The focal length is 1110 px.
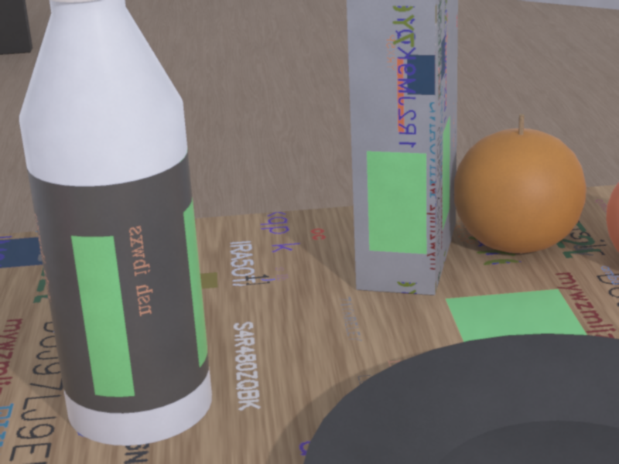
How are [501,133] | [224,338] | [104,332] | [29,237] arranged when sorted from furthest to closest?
[29,237], [501,133], [224,338], [104,332]

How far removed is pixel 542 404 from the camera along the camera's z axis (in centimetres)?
43.7

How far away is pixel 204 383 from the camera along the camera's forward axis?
0.451 m

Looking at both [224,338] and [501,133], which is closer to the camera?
[224,338]

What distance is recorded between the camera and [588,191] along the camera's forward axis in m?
0.643

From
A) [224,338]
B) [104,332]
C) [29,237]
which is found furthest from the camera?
[29,237]

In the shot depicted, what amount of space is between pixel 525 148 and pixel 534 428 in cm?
16.7

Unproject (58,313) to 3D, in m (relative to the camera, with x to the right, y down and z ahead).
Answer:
(-0.096, 0.031, 0.424)

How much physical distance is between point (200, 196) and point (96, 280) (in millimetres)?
2012

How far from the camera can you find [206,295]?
1.802 feet

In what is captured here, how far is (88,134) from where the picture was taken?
38.3 cm

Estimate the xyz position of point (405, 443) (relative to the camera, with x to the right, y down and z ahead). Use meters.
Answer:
(0.036, 0.079, 0.414)

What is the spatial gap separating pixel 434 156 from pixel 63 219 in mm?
183

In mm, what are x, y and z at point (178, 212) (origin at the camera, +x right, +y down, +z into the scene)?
(-49, -7, 412)

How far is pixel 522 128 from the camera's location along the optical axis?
556 millimetres

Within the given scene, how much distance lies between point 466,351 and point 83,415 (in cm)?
15.6

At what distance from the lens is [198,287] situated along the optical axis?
43.7 cm

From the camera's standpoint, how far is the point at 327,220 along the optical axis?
62.4 cm

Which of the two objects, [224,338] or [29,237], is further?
[29,237]

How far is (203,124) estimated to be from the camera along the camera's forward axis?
284.1 centimetres

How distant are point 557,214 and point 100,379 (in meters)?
0.242

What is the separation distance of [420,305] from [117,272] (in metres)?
0.176
